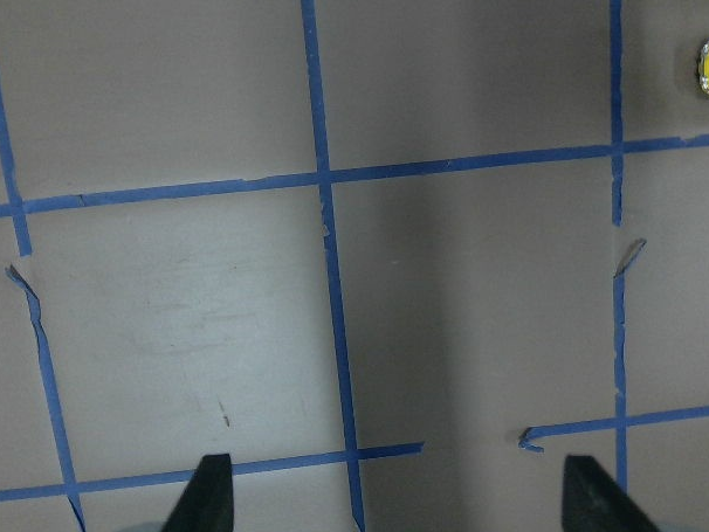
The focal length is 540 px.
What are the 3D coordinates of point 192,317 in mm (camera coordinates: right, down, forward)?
(-134, 43, 448)

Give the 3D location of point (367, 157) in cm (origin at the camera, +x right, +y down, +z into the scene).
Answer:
(1.1, -8.8, 43.7)

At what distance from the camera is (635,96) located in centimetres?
44.3

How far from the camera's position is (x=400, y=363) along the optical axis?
1.527 feet

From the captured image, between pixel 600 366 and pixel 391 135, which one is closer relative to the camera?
pixel 391 135

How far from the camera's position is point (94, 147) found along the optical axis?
0.42 meters

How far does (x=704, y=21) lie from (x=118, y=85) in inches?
18.47

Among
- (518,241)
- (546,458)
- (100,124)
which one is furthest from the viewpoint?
(546,458)

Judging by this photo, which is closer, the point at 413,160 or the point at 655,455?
the point at 413,160

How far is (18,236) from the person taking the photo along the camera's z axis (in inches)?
16.87

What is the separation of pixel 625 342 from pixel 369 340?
226 mm

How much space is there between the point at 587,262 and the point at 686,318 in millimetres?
106

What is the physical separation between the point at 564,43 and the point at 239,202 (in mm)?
289

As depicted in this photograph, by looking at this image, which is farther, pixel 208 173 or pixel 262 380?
pixel 262 380

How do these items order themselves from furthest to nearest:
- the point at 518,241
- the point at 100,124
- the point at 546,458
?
1. the point at 546,458
2. the point at 518,241
3. the point at 100,124

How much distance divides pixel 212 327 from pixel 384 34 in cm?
27.3

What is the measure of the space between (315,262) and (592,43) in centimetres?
28.4

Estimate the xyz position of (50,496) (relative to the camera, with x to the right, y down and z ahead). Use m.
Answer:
(-0.262, 0.199, 0.464)

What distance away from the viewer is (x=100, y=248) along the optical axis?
43.4cm

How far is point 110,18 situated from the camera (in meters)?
0.41

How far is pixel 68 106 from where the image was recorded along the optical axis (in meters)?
0.42

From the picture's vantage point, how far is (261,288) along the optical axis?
1.468 feet

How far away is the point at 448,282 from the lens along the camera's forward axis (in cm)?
45.7
